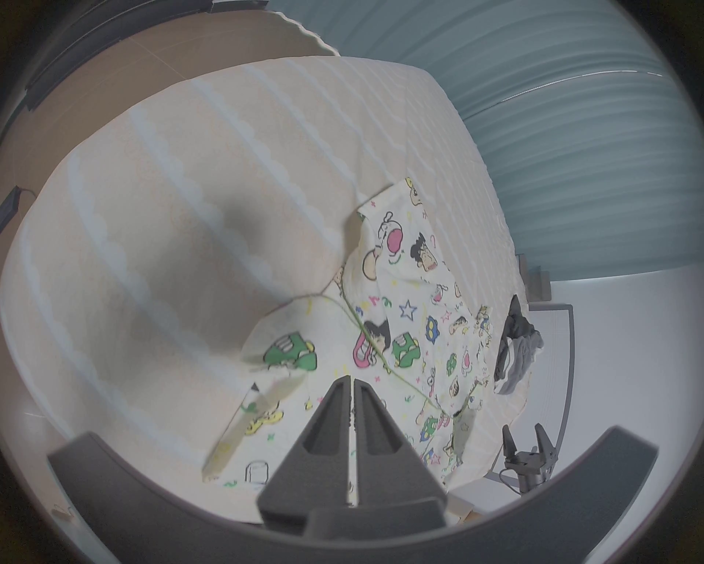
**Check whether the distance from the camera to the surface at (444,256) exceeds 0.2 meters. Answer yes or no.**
yes

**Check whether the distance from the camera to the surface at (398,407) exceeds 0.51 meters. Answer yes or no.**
no

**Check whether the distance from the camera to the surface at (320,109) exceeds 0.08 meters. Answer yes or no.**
yes

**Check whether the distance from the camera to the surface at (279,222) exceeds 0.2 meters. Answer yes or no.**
no

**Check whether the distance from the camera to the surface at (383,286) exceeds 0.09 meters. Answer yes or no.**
yes

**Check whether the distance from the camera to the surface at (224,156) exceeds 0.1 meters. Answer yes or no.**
yes

